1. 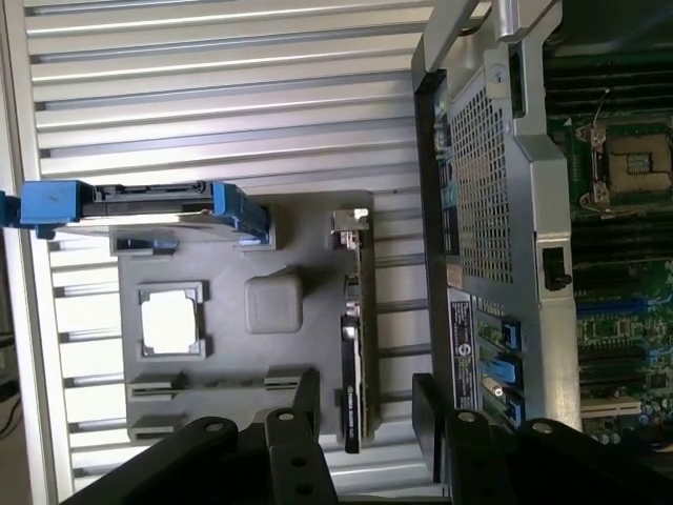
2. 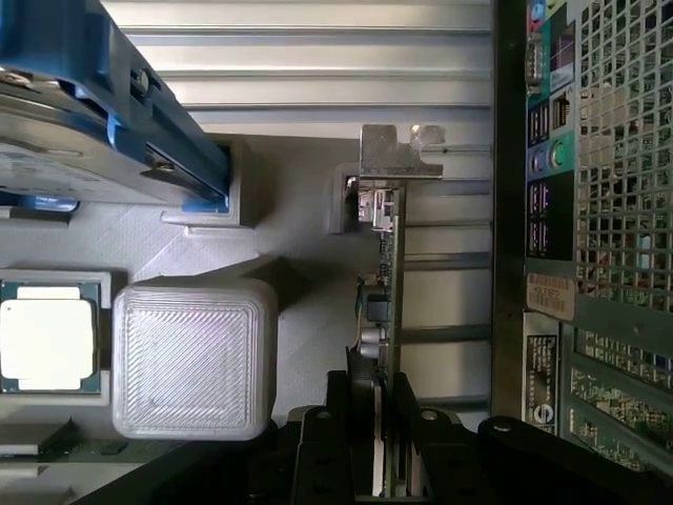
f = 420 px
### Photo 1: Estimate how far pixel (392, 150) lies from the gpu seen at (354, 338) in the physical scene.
16.8 cm.

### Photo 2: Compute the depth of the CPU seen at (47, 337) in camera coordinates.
19.3 cm.

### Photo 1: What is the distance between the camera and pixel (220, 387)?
34.1 cm.

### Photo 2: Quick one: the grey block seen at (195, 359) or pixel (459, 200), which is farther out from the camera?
Pixel (459, 200).

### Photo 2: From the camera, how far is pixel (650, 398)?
14.1 cm.

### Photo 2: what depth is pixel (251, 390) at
7.4 cm.

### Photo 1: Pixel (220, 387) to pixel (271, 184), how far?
17.6 cm.

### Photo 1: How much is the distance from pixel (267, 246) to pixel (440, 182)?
15.0 cm.

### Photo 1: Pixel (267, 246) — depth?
31.5 cm.

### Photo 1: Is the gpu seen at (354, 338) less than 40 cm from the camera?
Yes.

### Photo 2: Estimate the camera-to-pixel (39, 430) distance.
19.8 cm.

